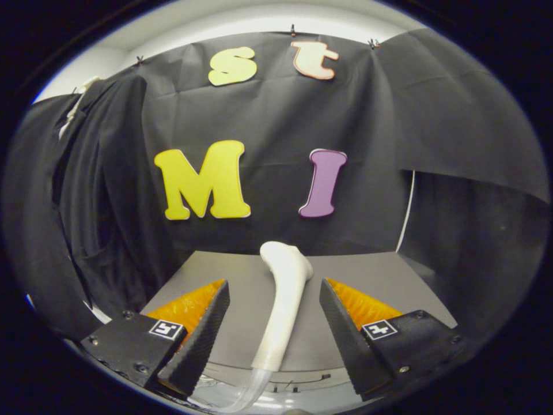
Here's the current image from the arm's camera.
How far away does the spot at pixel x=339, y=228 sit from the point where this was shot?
28.4 in.
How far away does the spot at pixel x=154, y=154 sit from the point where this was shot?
25.8 in.
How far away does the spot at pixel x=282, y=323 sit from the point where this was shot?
9.3 in.
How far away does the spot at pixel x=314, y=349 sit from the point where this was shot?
8.1 in.
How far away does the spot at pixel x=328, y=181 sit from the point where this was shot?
26.3 in.
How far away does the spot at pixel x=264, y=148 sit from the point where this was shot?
25.2 in.
